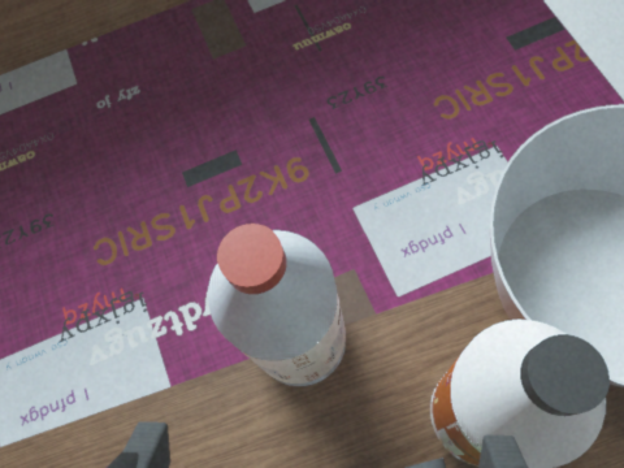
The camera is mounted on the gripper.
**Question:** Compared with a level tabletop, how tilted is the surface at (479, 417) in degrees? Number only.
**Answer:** 61

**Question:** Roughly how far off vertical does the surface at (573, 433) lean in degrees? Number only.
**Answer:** 29

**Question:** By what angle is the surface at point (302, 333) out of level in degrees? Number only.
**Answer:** 60

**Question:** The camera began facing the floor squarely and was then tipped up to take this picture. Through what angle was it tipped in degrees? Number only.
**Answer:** 23

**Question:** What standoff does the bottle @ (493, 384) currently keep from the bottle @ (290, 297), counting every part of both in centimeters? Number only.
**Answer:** 6.9

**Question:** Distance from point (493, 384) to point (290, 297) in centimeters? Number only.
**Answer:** 10.1

